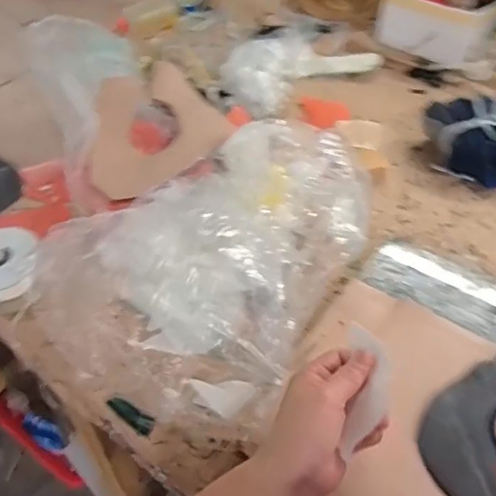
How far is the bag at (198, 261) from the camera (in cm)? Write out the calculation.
Opposite edges: (300, 122), (143, 411)
Actual size ≈ 36.0 cm
Size in pixels = √((300 - 143)² + (411 - 122)²) = 329 px
Focal length ≈ 530 px
Distance from the camera = focal length · actual size / size in pixels = 530 · 36.0 / 329 = 58.0 cm
